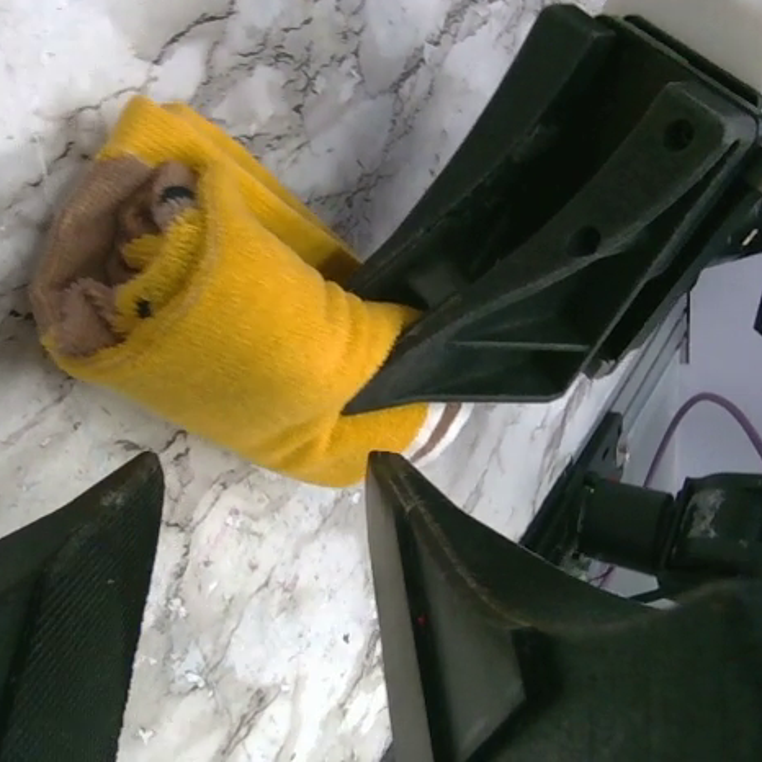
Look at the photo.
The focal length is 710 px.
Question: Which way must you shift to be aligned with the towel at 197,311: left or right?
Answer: left

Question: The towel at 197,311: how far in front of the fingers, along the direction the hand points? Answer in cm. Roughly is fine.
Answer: 3

